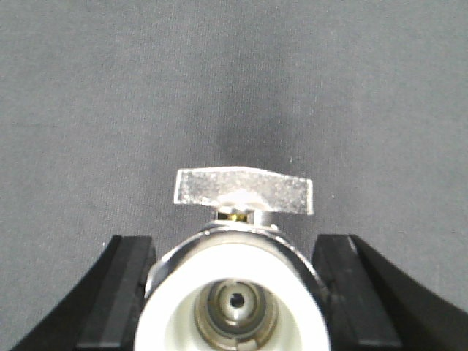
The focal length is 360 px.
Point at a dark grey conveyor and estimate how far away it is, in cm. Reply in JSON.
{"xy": [110, 94], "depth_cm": 33.0}
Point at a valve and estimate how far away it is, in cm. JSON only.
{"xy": [234, 292], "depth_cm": 11.8}
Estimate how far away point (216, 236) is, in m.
0.10
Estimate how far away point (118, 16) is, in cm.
34.6
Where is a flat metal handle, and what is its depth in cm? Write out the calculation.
Location: (243, 191)
Opposite edges: (243, 210), (244, 166)
Size in pixels = √((244 - 243)² + (210 - 166)²) = 44 px
True size ≈ 1.5 cm
Depth = focal length × true size / size in pixels = 360 × 1.5 / 44 = 12.3 cm
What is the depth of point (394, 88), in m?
0.34
